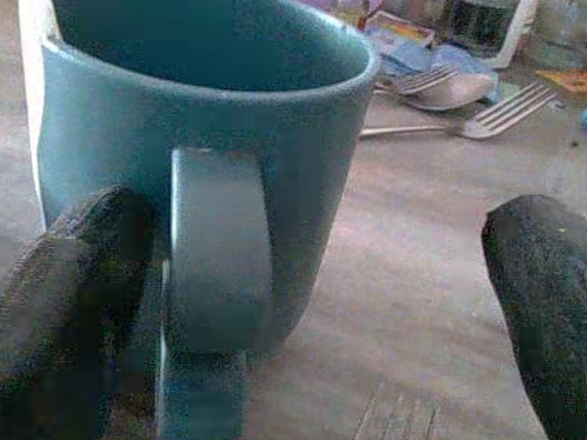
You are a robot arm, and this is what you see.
Depth of the spot at (316,415) from the viewer (m)? 0.147 m
Give the depth of the spot at (258,113) relative to the camera. Give it in m. 0.093 m
The spot at (290,306) to the spot at (424,142), how far (m)? 0.194 m
Taking depth into account, what's the distance between the spot at (328,35) and the spot at (557,385) (m)? 0.107 m
